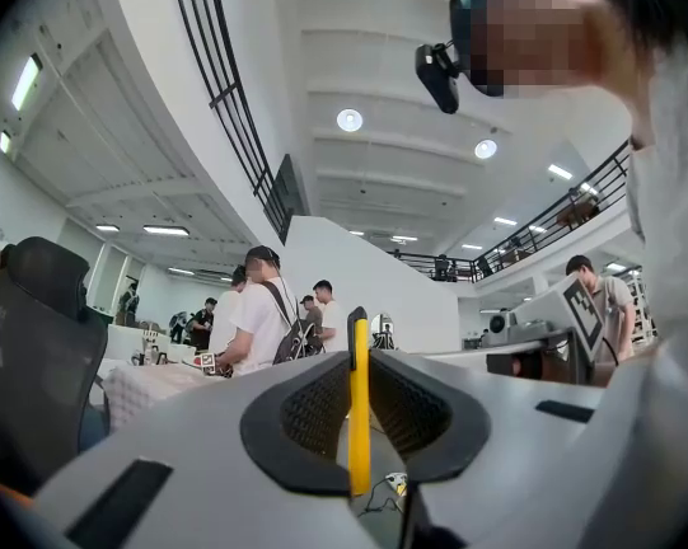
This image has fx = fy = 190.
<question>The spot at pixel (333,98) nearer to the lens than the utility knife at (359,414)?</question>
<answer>no</answer>
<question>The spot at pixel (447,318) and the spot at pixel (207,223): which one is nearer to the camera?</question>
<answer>the spot at pixel (207,223)</answer>
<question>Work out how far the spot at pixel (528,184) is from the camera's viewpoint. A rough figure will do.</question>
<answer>4.2 m.</answer>
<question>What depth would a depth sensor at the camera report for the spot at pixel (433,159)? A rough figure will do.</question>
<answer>Approximately 4.6 m.</answer>
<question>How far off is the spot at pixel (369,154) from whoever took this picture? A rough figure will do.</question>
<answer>Roughly 4.7 m from the viewpoint.</answer>
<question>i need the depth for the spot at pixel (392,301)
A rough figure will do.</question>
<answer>Looks like 4.0 m.</answer>
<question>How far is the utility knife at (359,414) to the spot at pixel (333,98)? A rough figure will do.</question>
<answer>About 5.2 m.</answer>
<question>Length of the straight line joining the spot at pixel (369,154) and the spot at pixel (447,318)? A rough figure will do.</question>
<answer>Approximately 4.7 m.</answer>
